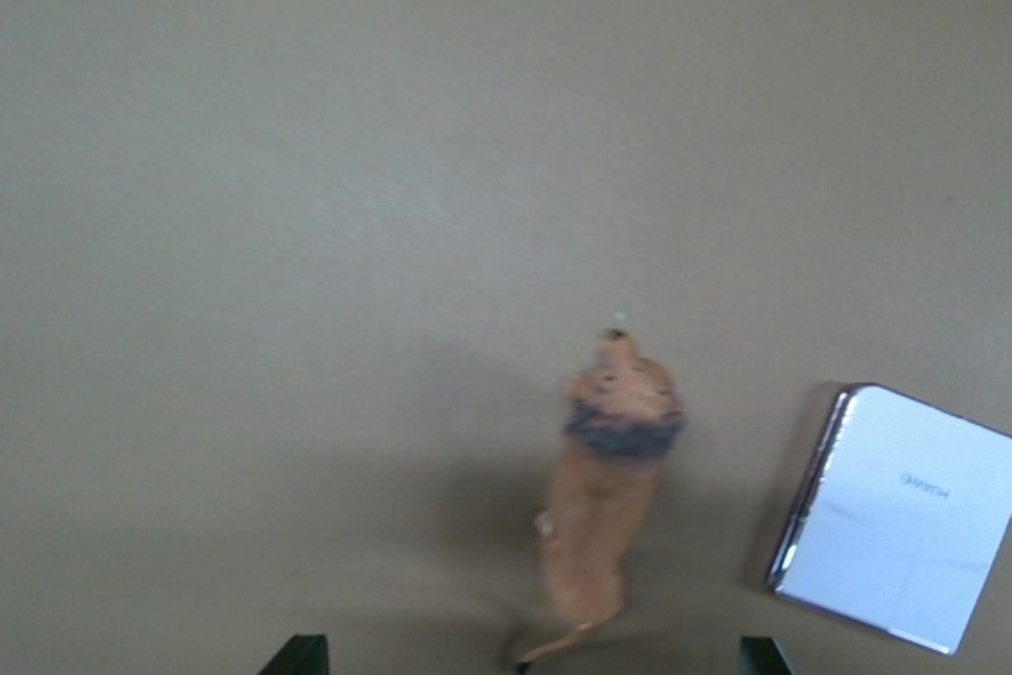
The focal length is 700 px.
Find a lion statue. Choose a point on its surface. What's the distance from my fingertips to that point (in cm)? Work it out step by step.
Where the fingertips would meet: at (536, 653), depth ≈ 16.4 cm
Lion statue: at (605, 498), depth ≈ 20.5 cm
Ahead = object depth - fingertip depth = 20.5 - 16.4 = 4.1 cm
Right of the fingertips ≈ 1.8 cm
Down from the fingertips ≈ -3.0 cm
Straight-line distance = sqrt(ahead^2 + right^2 + down^2) = sqrt(4.1^2 + 1.8^2 + (-3.0)^2) = 5.4 cm
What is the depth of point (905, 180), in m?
0.262
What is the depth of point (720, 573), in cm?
26.5
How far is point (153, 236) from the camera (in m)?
0.238
